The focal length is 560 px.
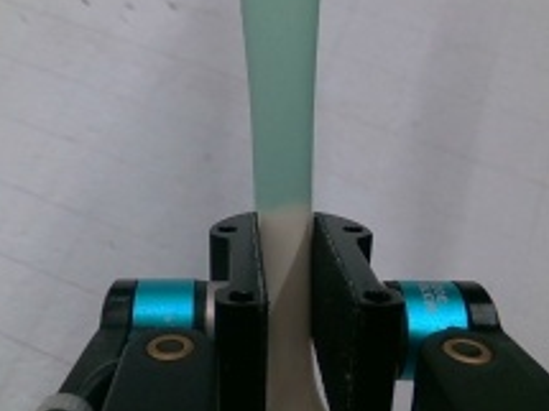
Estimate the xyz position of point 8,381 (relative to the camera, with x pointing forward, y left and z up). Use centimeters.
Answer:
(13.8, 7.0, -4.6)

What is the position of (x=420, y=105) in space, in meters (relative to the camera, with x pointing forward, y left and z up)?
(0.178, -0.045, 0.031)

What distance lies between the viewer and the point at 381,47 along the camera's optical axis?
0.185 meters

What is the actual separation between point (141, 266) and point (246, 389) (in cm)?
8.4

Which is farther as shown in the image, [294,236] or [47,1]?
[47,1]

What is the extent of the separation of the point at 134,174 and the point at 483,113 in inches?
4.29

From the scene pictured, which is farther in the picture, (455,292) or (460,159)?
(460,159)

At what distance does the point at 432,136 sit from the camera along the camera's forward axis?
17.4cm

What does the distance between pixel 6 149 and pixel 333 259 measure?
0.392ft

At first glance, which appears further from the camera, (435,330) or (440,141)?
(440,141)

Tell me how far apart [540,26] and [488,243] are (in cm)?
8.1

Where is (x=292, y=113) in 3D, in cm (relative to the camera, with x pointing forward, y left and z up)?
(10.1, -0.3, 1.6)

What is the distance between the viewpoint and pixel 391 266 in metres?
0.157

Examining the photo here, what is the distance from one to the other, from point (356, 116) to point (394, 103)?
0.043 ft

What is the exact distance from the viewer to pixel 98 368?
68mm

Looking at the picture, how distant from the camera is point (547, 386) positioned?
0.216 feet

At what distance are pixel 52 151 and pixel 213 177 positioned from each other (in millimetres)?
50

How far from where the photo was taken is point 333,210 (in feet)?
0.532

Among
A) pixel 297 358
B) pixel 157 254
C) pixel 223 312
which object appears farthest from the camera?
pixel 157 254

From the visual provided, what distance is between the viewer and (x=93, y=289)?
14.9 cm

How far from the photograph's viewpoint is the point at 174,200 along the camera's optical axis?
16.1 cm

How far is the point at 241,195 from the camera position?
163mm

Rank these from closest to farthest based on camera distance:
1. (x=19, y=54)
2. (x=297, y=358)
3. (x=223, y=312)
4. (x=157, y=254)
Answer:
1. (x=223, y=312)
2. (x=297, y=358)
3. (x=157, y=254)
4. (x=19, y=54)
